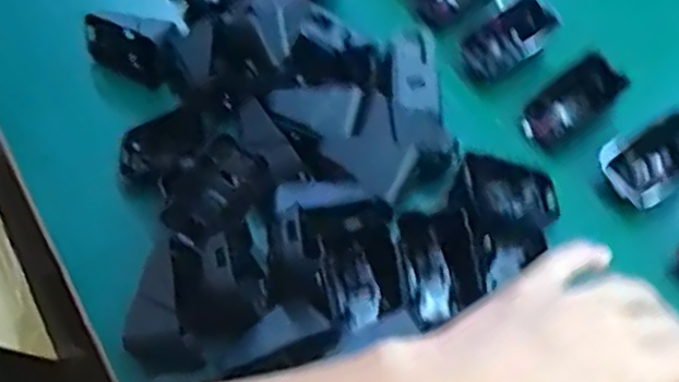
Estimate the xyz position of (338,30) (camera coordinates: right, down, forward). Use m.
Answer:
(-0.001, -0.119, 0.576)

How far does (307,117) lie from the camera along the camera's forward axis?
1.683 feet

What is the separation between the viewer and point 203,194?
0.484 m

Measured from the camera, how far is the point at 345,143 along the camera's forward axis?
50.7 centimetres

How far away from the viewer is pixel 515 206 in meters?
0.507

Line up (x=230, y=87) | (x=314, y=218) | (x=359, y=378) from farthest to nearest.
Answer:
(x=230, y=87), (x=314, y=218), (x=359, y=378)

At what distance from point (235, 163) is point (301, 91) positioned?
0.072 m

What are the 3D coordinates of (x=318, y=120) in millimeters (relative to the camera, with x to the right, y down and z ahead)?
(-15, -47, 512)

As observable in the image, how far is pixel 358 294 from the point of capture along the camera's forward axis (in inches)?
18.91

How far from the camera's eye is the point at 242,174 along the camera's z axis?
478mm

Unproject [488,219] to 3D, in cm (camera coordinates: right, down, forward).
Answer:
(9.5, 1.9, 50.0)

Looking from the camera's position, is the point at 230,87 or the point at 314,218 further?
the point at 230,87

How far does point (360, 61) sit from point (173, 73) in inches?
5.78

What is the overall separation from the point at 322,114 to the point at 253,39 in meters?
0.078

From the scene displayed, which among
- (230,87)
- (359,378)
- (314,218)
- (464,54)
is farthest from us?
(464,54)

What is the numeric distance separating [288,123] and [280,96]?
0.066 feet

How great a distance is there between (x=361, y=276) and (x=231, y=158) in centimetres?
11.0

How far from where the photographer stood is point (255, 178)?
472 mm

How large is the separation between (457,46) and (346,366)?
1.119 ft

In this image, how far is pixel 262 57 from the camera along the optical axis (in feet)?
1.778

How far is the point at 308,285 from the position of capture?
0.467 metres

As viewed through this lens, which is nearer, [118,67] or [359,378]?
[359,378]
